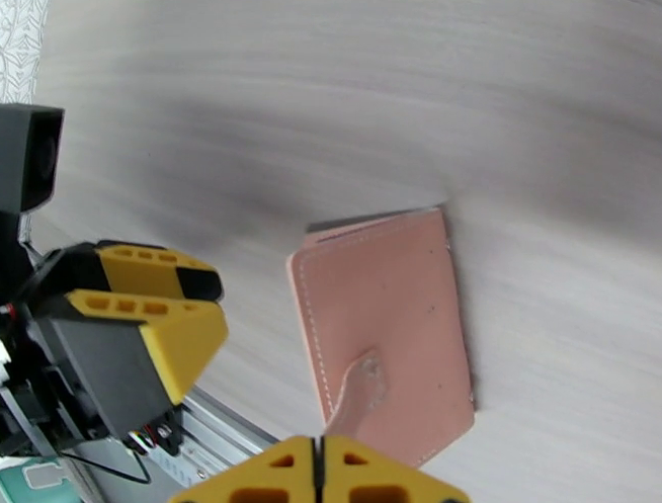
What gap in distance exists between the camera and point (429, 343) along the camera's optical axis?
165 mm

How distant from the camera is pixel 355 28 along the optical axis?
18.7 cm

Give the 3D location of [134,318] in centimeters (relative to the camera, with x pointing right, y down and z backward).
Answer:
(-7.2, 2.5, -14.4)

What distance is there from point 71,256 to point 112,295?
48 mm

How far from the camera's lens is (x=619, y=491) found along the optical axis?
0.15 metres

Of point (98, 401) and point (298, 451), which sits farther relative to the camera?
point (98, 401)

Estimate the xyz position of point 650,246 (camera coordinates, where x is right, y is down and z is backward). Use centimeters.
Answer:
(13.2, -0.1, -13.7)

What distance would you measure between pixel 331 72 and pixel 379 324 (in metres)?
0.13

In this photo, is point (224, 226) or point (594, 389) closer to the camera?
point (594, 389)

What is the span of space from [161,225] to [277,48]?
153 millimetres

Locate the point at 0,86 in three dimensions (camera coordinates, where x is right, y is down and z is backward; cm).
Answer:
(-45.9, -22.7, -41.2)

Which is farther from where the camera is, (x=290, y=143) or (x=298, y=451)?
(x=290, y=143)

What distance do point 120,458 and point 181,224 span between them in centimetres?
35.5

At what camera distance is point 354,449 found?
0.267 ft

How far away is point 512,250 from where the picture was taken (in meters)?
0.17

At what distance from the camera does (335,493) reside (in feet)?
0.22

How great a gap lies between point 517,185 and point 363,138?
7.5 centimetres

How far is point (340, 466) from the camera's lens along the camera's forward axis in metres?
0.08

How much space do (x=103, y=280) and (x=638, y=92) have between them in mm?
254

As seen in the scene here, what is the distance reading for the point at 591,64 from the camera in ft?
0.44

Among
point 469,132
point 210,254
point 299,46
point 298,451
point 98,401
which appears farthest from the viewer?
point 210,254

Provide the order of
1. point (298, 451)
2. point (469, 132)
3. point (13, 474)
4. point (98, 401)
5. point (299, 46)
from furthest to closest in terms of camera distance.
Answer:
point (13, 474) > point (299, 46) > point (469, 132) > point (98, 401) > point (298, 451)

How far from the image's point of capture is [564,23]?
13.7cm
